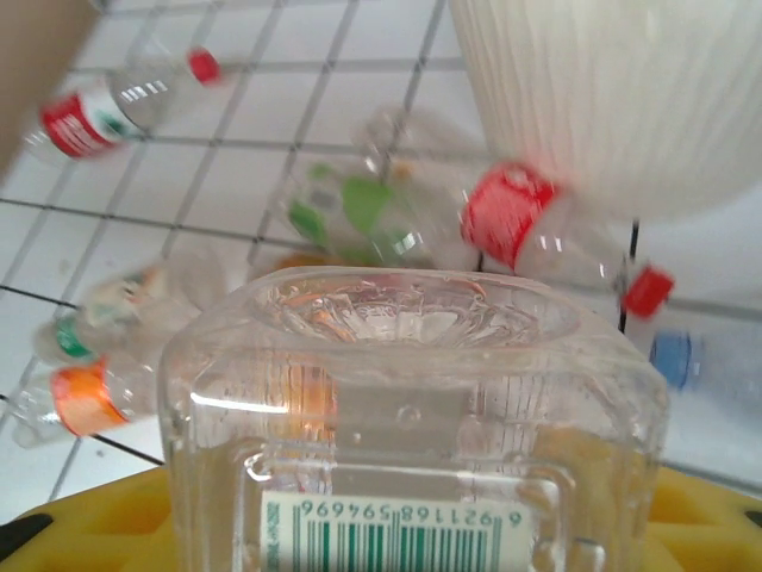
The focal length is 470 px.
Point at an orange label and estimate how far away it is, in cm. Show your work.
Position in the image: (86, 408)
Edge pixels: (76, 367), (97, 431)
Size in the image = √((97 − 76)² + (431 − 367)²) = 67 px
Real size ≈ 5.2 cm
Depth = focal length × real size ÷ size in the image = 470 × 5.2 ÷ 67 = 36.5 cm
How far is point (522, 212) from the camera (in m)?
0.286
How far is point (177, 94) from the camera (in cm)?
50.9
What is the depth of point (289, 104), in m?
0.474
